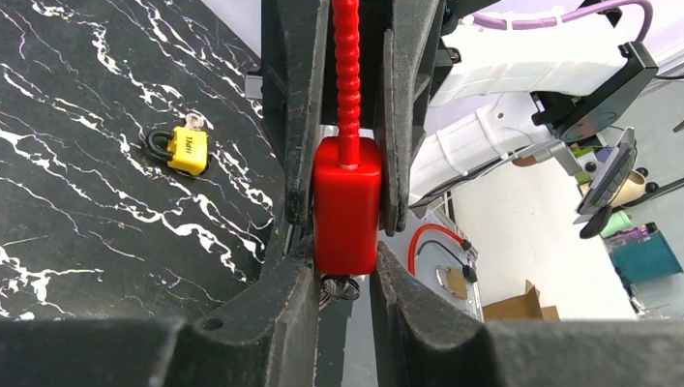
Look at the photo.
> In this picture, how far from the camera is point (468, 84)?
Point (468, 84) sits about 12.7 inches away.
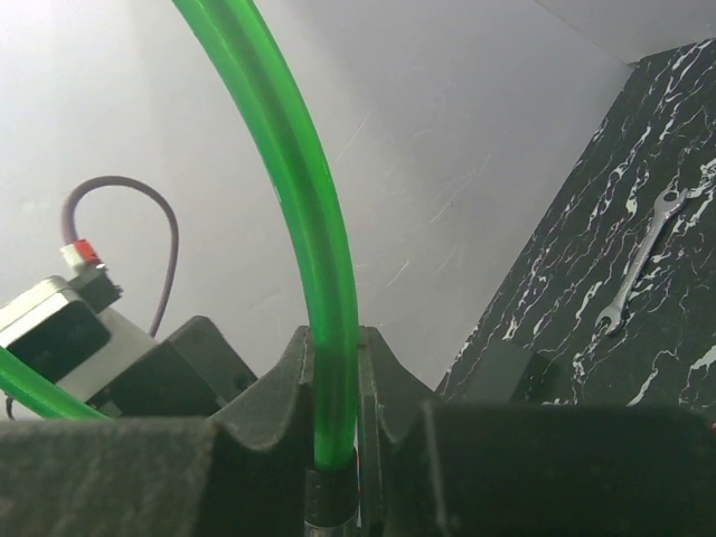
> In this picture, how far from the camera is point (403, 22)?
Point (403, 22) sits about 29.0 inches away.
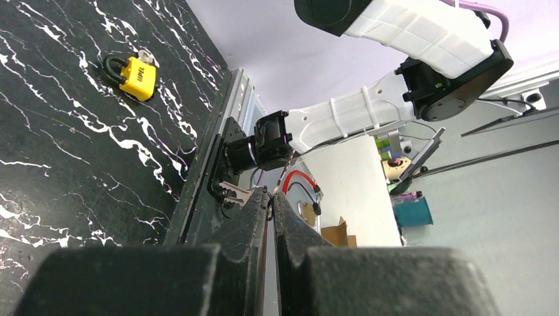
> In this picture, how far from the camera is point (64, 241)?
Point (64, 241) sits about 10.3 inches away.
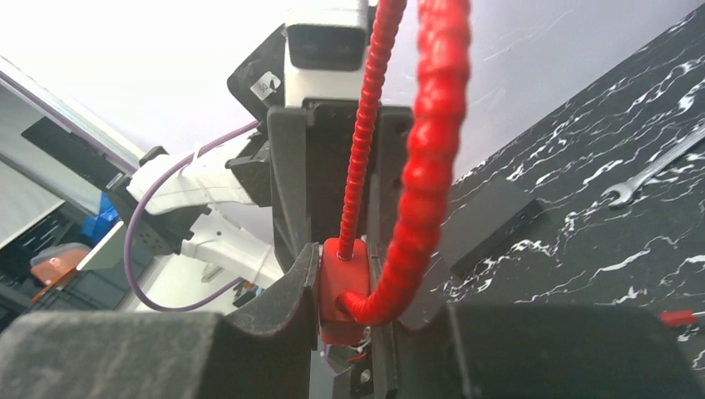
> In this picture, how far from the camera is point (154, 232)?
Point (154, 232) sits about 18.4 inches away.
